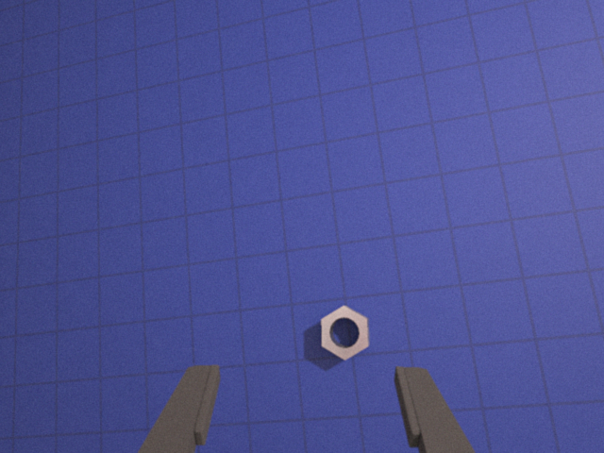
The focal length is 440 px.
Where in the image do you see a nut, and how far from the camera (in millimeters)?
(330, 338), 249 millimeters

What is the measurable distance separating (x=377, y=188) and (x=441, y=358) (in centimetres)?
10.5

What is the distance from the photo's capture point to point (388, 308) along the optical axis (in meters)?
0.258

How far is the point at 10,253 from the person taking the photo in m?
0.321

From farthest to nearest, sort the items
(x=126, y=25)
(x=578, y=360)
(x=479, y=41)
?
(x=126, y=25) > (x=479, y=41) > (x=578, y=360)

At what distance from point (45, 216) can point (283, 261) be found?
18.2cm

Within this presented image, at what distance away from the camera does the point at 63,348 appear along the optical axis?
0.980ft

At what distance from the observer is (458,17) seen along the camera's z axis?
0.280m

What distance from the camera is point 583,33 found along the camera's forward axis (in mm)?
261

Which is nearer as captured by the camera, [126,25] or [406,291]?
[406,291]

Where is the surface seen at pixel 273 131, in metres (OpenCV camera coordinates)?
(-0.019, -0.063, 0.293)

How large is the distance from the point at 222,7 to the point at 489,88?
0.193m

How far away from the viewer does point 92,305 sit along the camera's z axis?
11.80 inches

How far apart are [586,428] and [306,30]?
28.6 cm

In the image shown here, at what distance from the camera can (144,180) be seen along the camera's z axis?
1.010 ft

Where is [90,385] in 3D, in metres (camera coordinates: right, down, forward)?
(-0.138, 0.104, 0.290)

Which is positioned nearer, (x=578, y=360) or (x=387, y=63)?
(x=578, y=360)

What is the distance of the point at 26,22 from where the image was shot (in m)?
0.358
